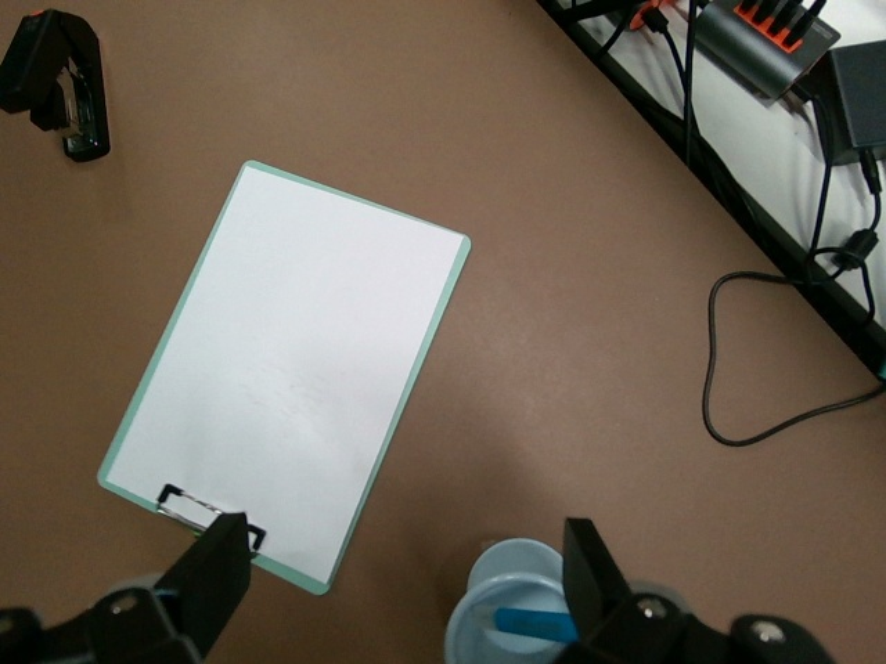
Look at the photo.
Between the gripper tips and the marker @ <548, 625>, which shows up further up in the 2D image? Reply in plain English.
The gripper tips are further up in the 2D image.
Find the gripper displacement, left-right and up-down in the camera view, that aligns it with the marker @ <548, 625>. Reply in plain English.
The planar move that aligns the end effector with the marker @ <548, 625> is 7 cm right and 12 cm down.
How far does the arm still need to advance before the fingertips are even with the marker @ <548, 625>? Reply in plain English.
The along-axis distance from the fingertips to the marker @ <548, 625> works out to 13 cm.
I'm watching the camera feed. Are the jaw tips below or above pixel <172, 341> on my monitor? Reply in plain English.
The jaw tips appear below pixel <172, 341> in the picture.
